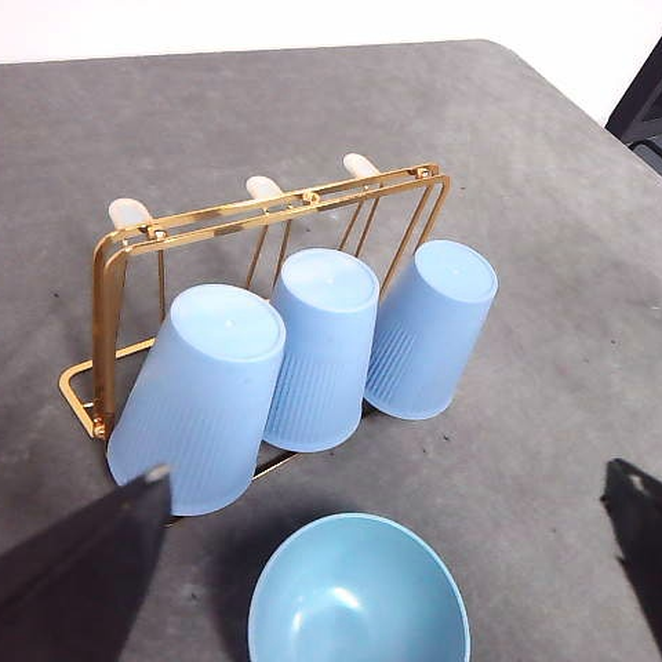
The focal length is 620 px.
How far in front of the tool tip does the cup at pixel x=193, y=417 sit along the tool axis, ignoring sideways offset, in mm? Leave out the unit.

168

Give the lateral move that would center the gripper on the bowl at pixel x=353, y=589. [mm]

left: 23

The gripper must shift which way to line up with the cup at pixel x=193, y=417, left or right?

left

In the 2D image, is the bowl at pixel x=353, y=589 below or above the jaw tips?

below

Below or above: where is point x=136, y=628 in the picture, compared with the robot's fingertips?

below

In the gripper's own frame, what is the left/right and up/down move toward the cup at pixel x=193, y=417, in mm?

left: 97 / down: 76

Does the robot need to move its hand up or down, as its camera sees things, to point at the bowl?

down

